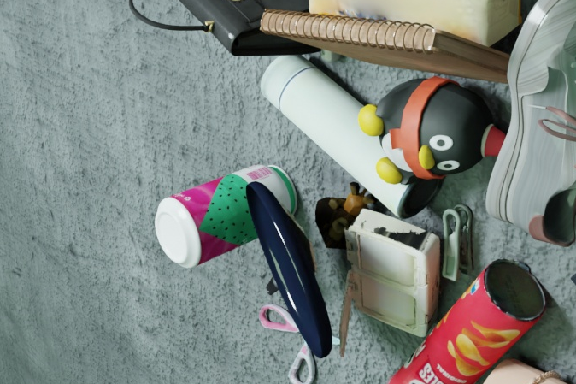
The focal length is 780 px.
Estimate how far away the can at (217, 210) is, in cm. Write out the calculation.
Edge pixels: (158, 241), (294, 186)
Real size parallel to the image plane ~ 18.2 cm
Apparent size = sqrt((294 - 158)**2 + (241 - 186)**2) = 147 px
Distance = focal length * real size / apparent size = 780 * 18.2 / 147 = 96.6 cm
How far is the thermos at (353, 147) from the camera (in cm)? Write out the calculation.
Edge pixels: (270, 62), (428, 205)
Real size parallel to the image plane ~ 23.0 cm
Apparent size = sqrt((428 - 270)**2 + (205 - 62)**2) = 213 px
Distance = focal length * real size / apparent size = 780 * 23.0 / 213 = 84.2 cm
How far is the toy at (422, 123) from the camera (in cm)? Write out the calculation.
Edge pixels: (378, 176), (501, 130)
Real size parallel to the image plane ~ 12.2 cm
Apparent size = sqrt((501 - 378)**2 + (176 - 130)**2) = 131 px
Distance = focal length * real size / apparent size = 780 * 12.2 / 131 = 72.6 cm
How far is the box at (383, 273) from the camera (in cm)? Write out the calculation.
Edge pixels: (435, 233), (340, 354)
Real size parallel to the image plane ~ 16.3 cm
Apparent size = sqrt((435 - 340)**2 + (354 - 233)**2) = 154 px
Distance = focal length * real size / apparent size = 780 * 16.3 / 154 = 82.6 cm
